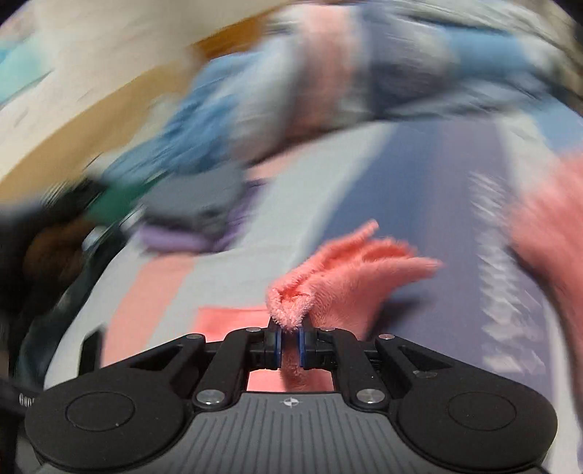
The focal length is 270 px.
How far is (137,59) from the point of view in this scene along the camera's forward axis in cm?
137.8

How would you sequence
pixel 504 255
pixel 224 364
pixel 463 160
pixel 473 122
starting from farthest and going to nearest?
pixel 473 122, pixel 463 160, pixel 504 255, pixel 224 364

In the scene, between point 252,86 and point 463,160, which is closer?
point 463,160

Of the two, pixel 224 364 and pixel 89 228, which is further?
pixel 89 228

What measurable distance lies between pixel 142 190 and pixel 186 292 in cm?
67.6

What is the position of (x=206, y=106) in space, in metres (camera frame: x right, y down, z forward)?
(-0.239, -0.405, 0.645)

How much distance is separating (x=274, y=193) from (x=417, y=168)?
0.261 metres

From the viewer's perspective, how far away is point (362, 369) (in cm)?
6.9

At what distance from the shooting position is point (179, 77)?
176.3 cm

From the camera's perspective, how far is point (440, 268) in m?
0.259

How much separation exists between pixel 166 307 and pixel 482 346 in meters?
0.420

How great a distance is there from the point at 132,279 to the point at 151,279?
7.4cm

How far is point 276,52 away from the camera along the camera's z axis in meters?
0.523

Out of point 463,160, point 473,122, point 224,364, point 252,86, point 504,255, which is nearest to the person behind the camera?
point 224,364

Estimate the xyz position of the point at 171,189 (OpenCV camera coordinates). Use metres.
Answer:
(-0.250, -0.131, 0.512)

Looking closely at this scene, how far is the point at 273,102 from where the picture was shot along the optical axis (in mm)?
557

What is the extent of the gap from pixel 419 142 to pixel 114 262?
76.3cm

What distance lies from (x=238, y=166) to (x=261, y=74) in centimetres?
25.4

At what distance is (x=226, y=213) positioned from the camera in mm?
413

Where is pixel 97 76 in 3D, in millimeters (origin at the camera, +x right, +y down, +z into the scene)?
(-1260, -1137, 1119)

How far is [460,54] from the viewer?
46.6 centimetres

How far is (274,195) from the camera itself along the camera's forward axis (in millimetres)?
500

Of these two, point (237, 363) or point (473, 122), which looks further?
point (473, 122)
